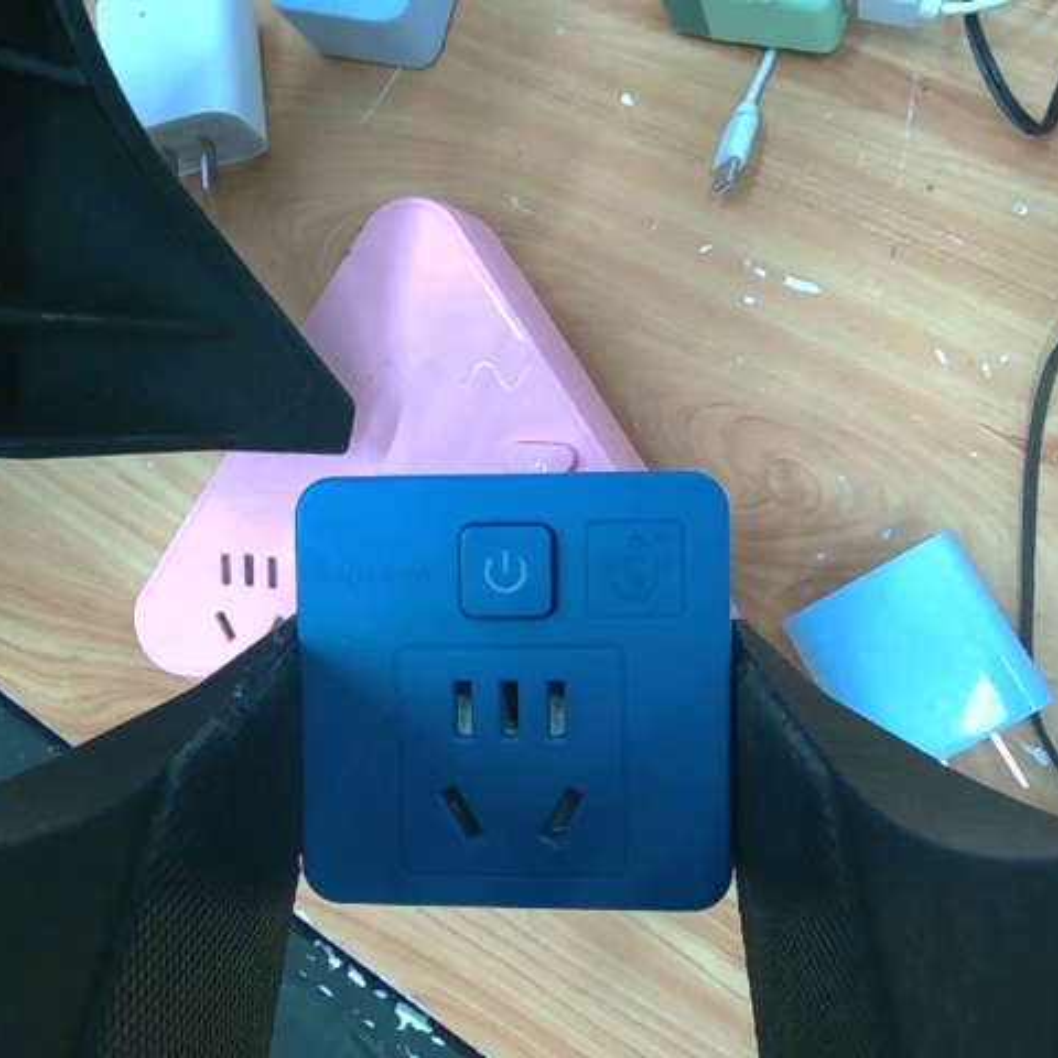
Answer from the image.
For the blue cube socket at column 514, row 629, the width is 5.7 cm.
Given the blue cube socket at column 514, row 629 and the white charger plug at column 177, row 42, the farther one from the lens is the white charger plug.
